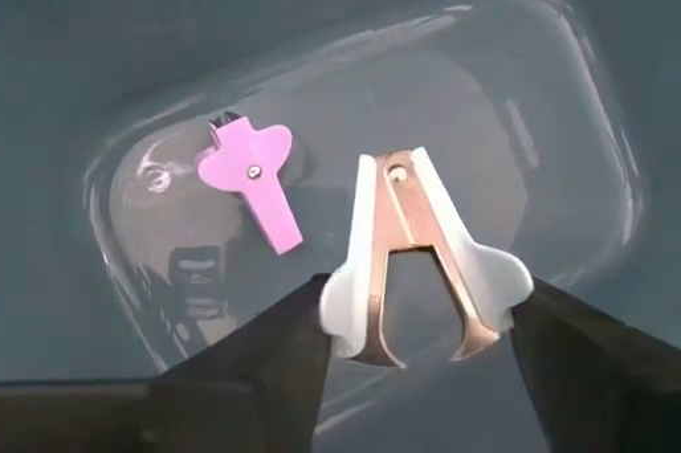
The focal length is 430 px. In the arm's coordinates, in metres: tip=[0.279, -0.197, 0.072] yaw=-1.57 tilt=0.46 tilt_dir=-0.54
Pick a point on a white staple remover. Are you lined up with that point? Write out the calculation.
White staple remover: pixel (419, 212)
Where the gripper would land: (424, 291)
Gap right in the picture ≈ -0.005 m
Gap up in the picture ≈ 0.019 m
Picture right, in the arm's axes = (cos(yaw), sin(yaw)) = (cos(-1.57), sin(-1.57)) = (0.001, -1.000)
Picture up, in the arm's axes = (-sin(yaw), cos(yaw)) = (1.000, 0.001)
Move = gap right · picture right + gap up · picture up = -0.005 · (0.001, -1.000) + 0.019 · (1.000, 0.001) = (0.019, 0.005) m
Goal = tip + move = (0.279, -0.197) + (0.019, 0.005) = (0.298, -0.192) m
Distance to move = √(0.019² + 0.005²) = 0.01965 m
Lined up (within 0.02 m)? 0.01965 < 0.02, so yes
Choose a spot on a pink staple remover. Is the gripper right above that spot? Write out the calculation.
Pink staple remover: pixel (257, 175)
Where the gripper would land: (424, 291)
Gap right in the picture ≈ -0.043 m
Gap up in the picture ≈ 0.035 m
Picture right, in the arm's axes = (cos(yaw), sin(yaw)) = (cos(-1.57), sin(-1.57)) = (0.001, -1.000)
Picture up, in the arm's axes = (-sin(yaw), cos(yaw)) = (1.000, 0.001)
Move = gap right · picture right + gap up · picture up = -0.043 · (0.001, -1.000) + 0.035 · (1.000, 0.001) = (0.035, 0.043) m
Goal = tip + move = (0.279, -0.197) + (0.035, 0.043) = (0.314, -0.154) m
Distance to move = √(0.035² + 0.043²) = 0.055 m
Lined up (within 0.02 m)? 0.055 ≥ 0.02, so no
